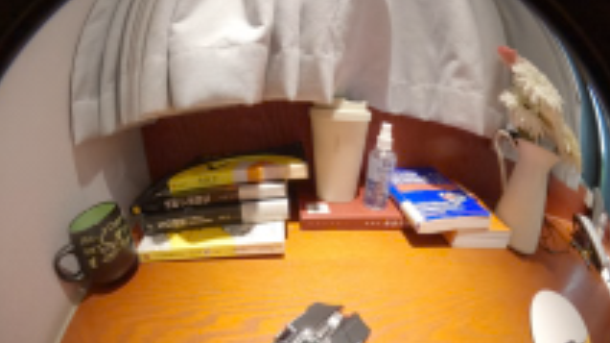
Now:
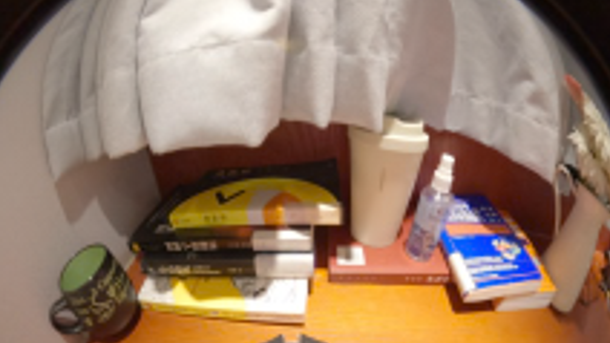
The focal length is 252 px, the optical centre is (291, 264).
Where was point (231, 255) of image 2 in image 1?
[221, 205]
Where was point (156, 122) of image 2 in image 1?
[184, 89]
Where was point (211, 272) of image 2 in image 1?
[204, 221]
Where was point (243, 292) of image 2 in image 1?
[231, 234]
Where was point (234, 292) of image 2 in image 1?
[224, 234]
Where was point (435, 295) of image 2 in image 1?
[394, 236]
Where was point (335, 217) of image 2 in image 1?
[302, 172]
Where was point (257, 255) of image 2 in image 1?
[242, 203]
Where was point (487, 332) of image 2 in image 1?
[446, 260]
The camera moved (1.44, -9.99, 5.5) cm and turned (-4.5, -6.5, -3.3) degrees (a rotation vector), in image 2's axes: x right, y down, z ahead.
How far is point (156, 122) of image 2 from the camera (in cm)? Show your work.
Same point in image 1: (184, 89)
Lens distortion: too large to triangulate
Depth by eye ≈ 12.8 cm
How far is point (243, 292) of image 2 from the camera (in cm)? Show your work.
Same point in image 1: (231, 234)
Lens distortion: small
Corrected for the turn = (231, 234) rotated by (4.5, 6.5, 3.3) degrees = (262, 212)
Shift in y = 212 - 292 = -80 px
Pixels from centre = 212 - 264 = -52 px
Depth = (focal length · move down - pixels from centre · move ahead) / shift = (252 · (-9.99) - (-52) · 5.5) / (-80) = (-2517.48 - (-286)) / (-80) = -2231.48 / (-80) = 27.9 cm
